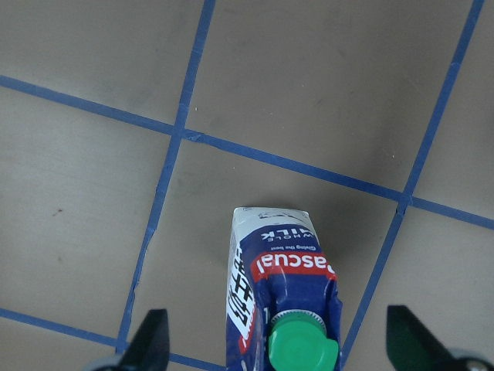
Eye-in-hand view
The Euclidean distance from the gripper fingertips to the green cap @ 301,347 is three centimetres.
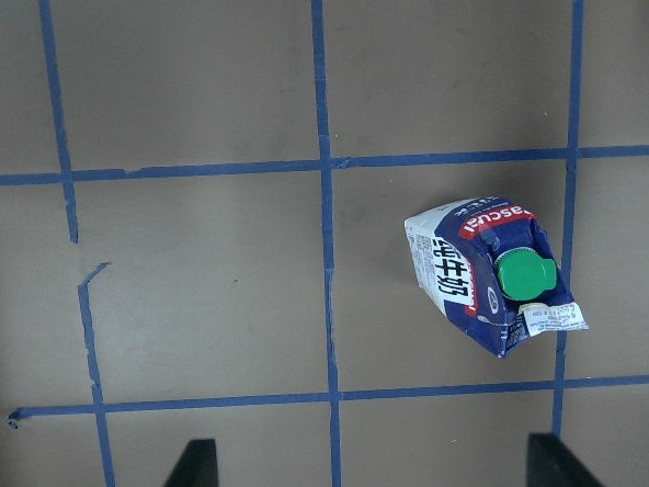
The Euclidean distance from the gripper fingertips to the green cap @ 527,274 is nineteen centimetres.
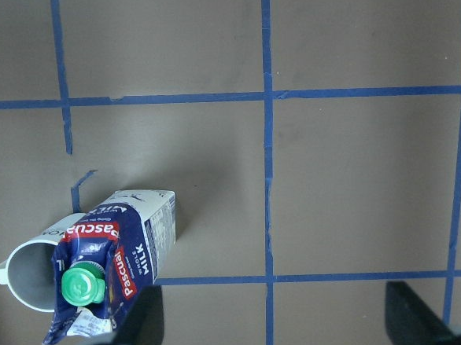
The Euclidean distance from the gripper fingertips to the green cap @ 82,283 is eighteen centimetres.
